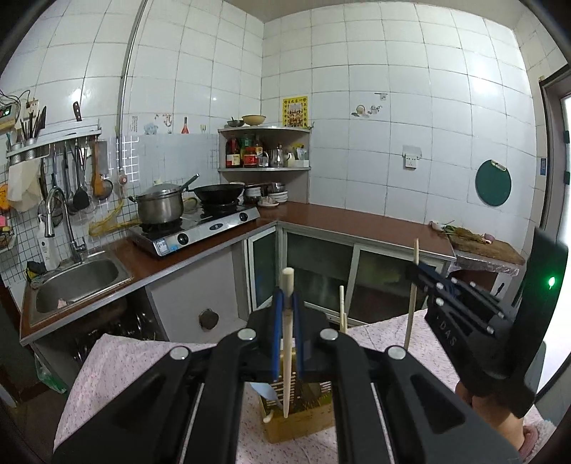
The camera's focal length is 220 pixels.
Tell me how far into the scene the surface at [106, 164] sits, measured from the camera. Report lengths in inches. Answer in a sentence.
The z-distance from the camera to the surface at [106, 164] is 32.7 inches.
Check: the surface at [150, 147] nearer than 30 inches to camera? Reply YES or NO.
NO
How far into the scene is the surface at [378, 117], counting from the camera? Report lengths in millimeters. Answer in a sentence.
The camera is separated from the surface at [378, 117] by 1376 millimeters.
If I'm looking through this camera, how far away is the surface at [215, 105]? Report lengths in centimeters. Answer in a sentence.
In camera coordinates, the surface at [215, 105] has a depth of 142.7 centimeters.
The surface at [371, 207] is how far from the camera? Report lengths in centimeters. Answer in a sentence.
From the viewpoint of this photo, the surface at [371, 207] is 162.7 centimeters away.
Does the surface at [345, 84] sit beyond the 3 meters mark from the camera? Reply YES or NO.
NO
